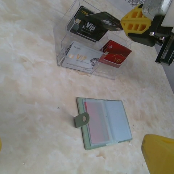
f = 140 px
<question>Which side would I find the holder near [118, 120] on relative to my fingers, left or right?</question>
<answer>Right.</answer>
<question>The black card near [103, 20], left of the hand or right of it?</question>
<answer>Right.</answer>
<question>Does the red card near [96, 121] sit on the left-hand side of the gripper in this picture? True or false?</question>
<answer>False.</answer>
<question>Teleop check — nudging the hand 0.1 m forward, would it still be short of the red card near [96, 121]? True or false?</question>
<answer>True.</answer>
